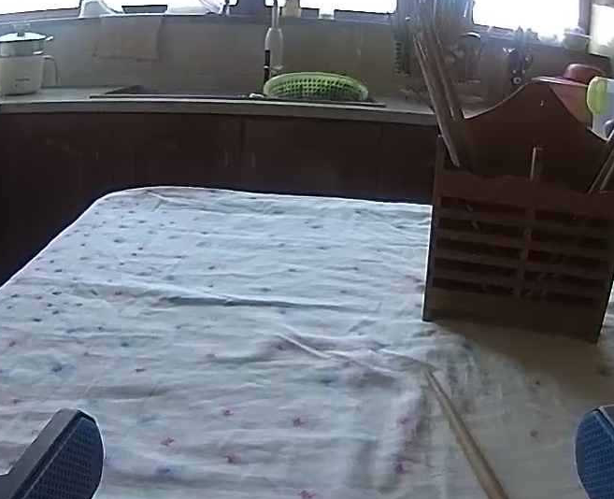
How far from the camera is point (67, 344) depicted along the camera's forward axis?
404 millimetres

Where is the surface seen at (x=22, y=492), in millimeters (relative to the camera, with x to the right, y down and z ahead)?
(-43, 37, 75)

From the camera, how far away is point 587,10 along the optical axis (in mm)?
2176

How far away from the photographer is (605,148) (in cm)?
46.2

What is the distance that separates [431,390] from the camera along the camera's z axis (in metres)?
0.379

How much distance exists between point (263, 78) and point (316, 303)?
69.75 inches

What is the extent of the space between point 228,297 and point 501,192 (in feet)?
0.807

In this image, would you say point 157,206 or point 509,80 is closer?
point 157,206

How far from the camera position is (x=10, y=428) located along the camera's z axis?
304 mm

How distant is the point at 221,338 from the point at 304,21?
1.867 m

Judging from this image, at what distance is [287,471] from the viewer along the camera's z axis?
296 millimetres

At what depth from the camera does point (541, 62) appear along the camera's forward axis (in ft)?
6.878

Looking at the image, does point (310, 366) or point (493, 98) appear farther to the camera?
point (493, 98)

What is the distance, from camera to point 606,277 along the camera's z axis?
0.431 meters

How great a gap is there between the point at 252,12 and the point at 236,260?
1747 mm

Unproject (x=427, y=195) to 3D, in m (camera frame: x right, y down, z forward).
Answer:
(0.345, -0.154, 1.638)

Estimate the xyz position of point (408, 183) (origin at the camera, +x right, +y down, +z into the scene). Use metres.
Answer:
(0.289, -0.187, 1.627)

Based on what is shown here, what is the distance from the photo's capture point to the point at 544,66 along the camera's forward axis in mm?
2100

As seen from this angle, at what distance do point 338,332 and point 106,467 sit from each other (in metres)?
0.222

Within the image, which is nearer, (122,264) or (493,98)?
(122,264)

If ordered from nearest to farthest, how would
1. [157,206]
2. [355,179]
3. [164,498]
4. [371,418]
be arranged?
[164,498] < [371,418] < [157,206] < [355,179]

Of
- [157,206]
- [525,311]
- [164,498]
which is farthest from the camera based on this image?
[157,206]

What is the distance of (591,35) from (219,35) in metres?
1.579
